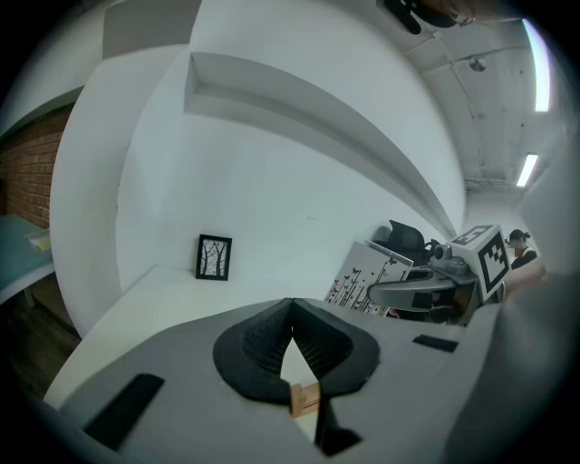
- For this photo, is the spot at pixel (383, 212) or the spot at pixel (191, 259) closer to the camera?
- That would be the spot at pixel (191, 259).
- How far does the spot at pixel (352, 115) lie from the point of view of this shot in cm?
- Approximately 41.3cm.
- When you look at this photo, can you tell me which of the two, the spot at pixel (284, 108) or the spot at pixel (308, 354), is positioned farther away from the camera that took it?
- The spot at pixel (284, 108), I'd say.
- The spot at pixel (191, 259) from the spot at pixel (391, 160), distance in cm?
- About 108.6cm.
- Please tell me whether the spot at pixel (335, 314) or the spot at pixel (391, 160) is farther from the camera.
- The more distant is the spot at pixel (391, 160).
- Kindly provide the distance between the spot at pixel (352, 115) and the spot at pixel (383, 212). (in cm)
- They're about 57.4cm apart.
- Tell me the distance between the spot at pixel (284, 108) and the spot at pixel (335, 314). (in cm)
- I get 67.4cm.
